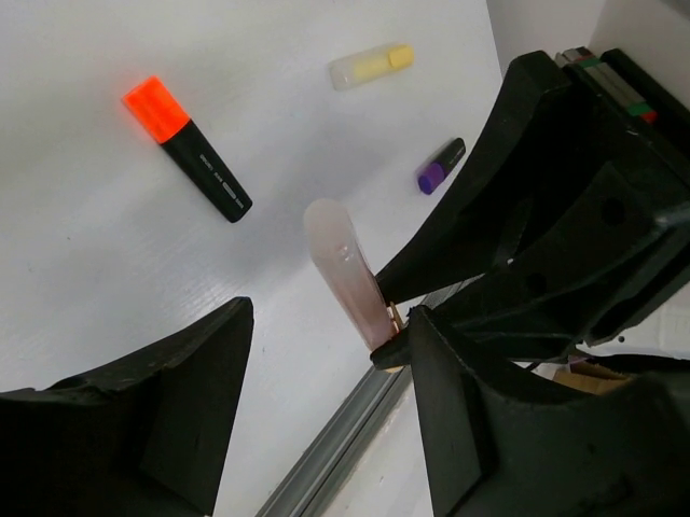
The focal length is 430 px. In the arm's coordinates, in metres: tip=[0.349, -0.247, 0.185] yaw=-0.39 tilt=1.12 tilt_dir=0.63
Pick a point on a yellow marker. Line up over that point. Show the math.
Yellow marker: pixel (358, 69)
Spot straight below the gripper: (139, 286)
Gap right in the picture ≈ 0.187 m
Gap up in the picture ≈ 0.194 m
Picture right, in the arm's axes = (cos(yaw), sin(yaw)) = (cos(-0.39), sin(-0.39)) = (0.925, -0.380)
Picture up, in the arm's axes = (-sin(yaw), cos(yaw)) = (0.380, 0.925)
Move = gap right * picture right + gap up * picture up = 0.187 * (0.925, -0.380) + 0.194 * (0.380, 0.925) = (0.247, 0.108) m
Goal = tip + move = (0.349, -0.247) + (0.247, 0.108) = (0.596, -0.139) m
Distance to move = sqrt(0.247^2 + 0.108^2) = 0.270 m
Lined up before the move (within 0.02 m)? 0.270 >= 0.02, so no
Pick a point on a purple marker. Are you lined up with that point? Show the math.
Purple marker: pixel (437, 171)
Spot straight below the gripper: (139, 286)
Gap right in the picture ≈ 0.321 m
Gap up in the picture ≈ 0.119 m
Picture right, in the arm's axes = (cos(yaw), sin(yaw)) = (cos(-0.39), sin(-0.39)) = (0.925, -0.380)
Picture up, in the arm's axes = (-sin(yaw), cos(yaw)) = (0.380, 0.925)
Move = gap right * picture right + gap up * picture up = 0.321 * (0.925, -0.380) + 0.119 * (0.380, 0.925) = (0.342, -0.012) m
Goal = tip + move = (0.349, -0.247) + (0.342, -0.012) = (0.691, -0.259) m
Distance to move = sqrt(0.342^2 + (-0.012)^2) = 0.342 m
Lined up (within 0.02 m)? 0.342 >= 0.02, so no
